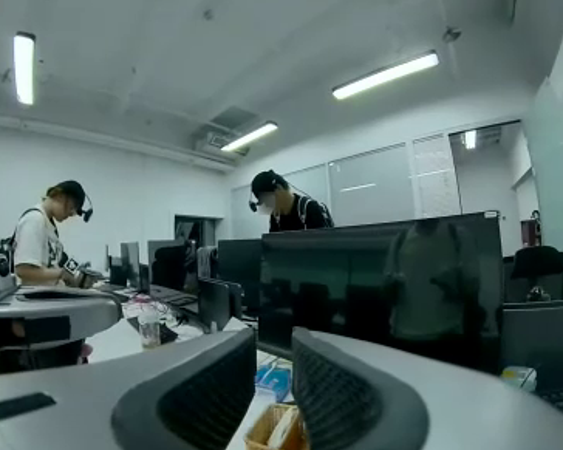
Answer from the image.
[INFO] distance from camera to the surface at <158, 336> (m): 0.85
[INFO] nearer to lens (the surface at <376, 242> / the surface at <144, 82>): surface at <376, 242>
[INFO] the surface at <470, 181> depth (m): 2.28
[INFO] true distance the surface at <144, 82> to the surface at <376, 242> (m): 3.82
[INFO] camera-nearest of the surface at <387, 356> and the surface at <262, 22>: surface at <387, 356>
